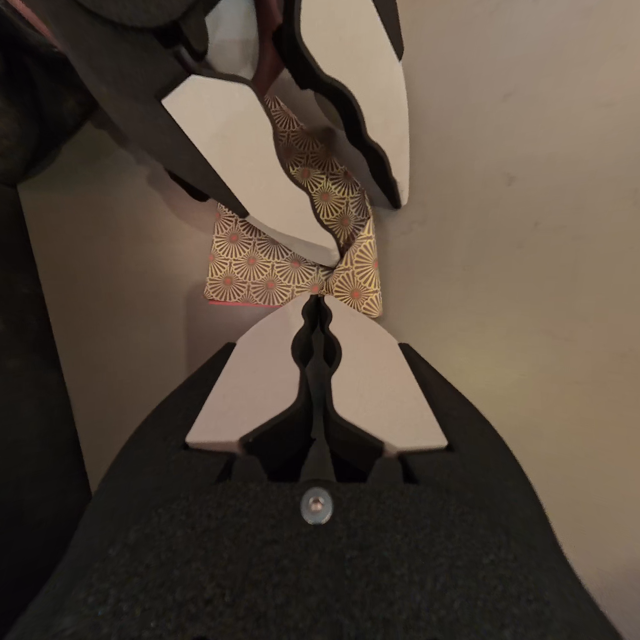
Taking depth into account, what's the distance between point column 255, row 55 and the table at column 502, row 207?
0.132 meters
Are the camera and the table at column 502, row 207 separated by more than 0.056 meters? Return a boolean.
true
Does the paper at column 263, row 273 lie beyond 0.24 meters of the camera? Return a boolean.
false
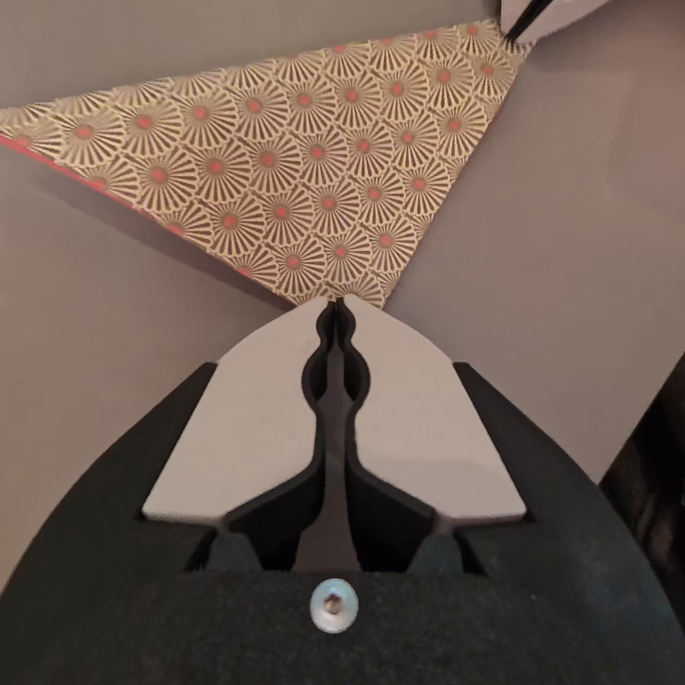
Taking depth into account, what's the distance between the paper at column 318, row 163 and point column 537, row 161?
0.087 meters
Are the camera and the paper at column 318, row 163 separated by more than 0.07 meters? Return a boolean.
true
Does point column 581, row 491 lie beyond 0.05 meters of the camera? Return a boolean.
true
